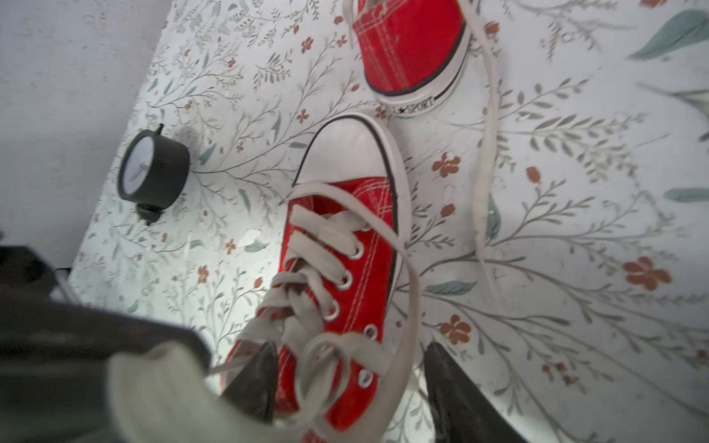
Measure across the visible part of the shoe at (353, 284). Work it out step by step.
Physical size ≈ 8.6 cm
Opposite edges: (280, 258), (419, 309)
Size in pixels = sqrt((419 - 280)^2 + (309 - 258)^2) = 148 px
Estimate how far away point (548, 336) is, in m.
0.125
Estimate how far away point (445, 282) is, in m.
0.152
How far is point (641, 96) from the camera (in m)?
0.127
